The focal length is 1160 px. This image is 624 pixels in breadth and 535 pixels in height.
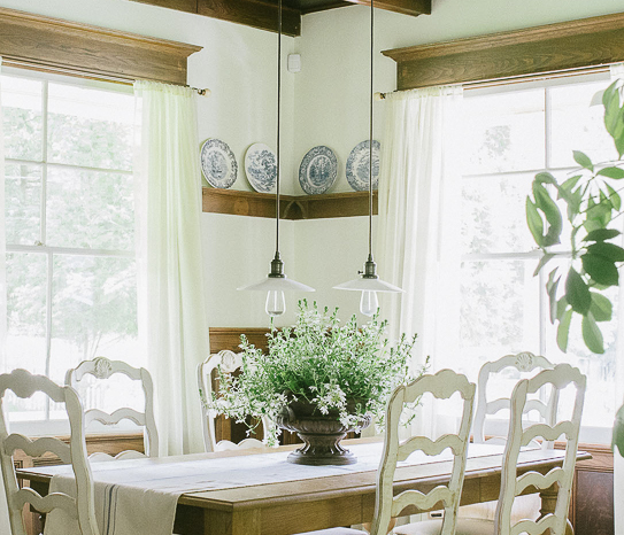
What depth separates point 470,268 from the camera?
588 centimetres

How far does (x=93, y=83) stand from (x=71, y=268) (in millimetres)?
905

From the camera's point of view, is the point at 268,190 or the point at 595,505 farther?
the point at 268,190

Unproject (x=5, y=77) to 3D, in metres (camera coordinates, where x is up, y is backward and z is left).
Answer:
(0.87, -5.21, 1.39)

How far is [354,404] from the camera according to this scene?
404cm

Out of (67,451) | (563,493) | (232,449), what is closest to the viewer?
(67,451)

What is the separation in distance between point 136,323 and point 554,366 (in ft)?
7.80

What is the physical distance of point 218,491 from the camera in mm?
3404

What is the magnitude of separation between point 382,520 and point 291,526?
270mm

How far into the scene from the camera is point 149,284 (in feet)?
18.5

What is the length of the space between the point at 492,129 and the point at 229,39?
1.49 metres

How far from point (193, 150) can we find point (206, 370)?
1.39 m

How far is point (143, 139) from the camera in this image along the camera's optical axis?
567cm

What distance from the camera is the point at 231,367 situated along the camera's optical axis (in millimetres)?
4814

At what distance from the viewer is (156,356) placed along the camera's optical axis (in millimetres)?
5604

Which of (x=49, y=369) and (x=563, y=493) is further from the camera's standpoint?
(x=49, y=369)

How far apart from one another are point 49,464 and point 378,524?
2.23 meters

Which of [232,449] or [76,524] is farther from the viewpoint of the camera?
[232,449]

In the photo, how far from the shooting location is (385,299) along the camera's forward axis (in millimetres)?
6005

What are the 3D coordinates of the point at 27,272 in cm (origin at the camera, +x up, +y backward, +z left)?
(-2, -529, 132)

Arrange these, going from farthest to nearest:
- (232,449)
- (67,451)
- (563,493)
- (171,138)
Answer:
(171,138) → (232,449) → (563,493) → (67,451)

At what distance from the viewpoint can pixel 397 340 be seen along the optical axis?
5833mm

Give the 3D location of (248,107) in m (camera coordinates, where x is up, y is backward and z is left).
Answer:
(0.87, -6.36, 0.35)
